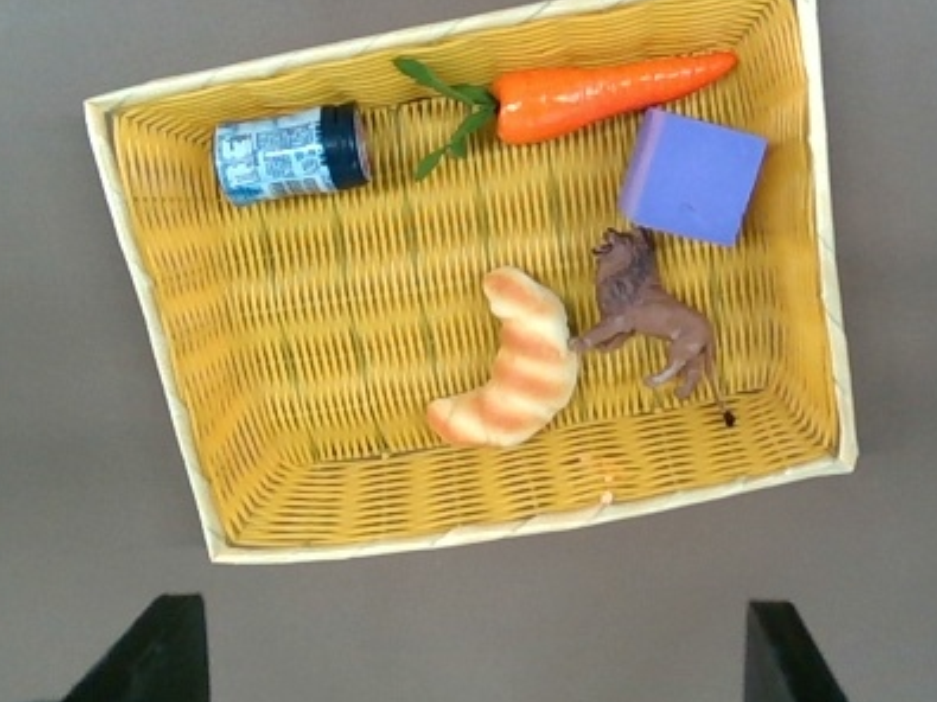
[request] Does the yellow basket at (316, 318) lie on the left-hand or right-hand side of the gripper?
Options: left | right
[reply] left
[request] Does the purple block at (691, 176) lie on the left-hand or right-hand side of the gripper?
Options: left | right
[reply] right
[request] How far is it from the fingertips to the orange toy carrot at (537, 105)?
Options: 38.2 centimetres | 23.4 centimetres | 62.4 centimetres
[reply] 38.2 centimetres
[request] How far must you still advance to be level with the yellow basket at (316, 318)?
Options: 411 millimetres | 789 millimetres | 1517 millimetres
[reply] 411 millimetres
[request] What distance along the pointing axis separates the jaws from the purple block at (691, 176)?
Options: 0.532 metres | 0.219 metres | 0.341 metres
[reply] 0.341 metres
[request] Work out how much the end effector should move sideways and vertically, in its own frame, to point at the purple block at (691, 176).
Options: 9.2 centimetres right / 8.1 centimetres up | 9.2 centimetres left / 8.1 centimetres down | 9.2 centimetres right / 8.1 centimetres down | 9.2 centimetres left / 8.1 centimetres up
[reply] 9.2 centimetres right / 8.1 centimetres up
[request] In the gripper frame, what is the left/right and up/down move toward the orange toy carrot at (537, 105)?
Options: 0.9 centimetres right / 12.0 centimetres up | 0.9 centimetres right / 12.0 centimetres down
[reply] 0.9 centimetres right / 12.0 centimetres up
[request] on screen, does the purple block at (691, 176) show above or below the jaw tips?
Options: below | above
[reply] above
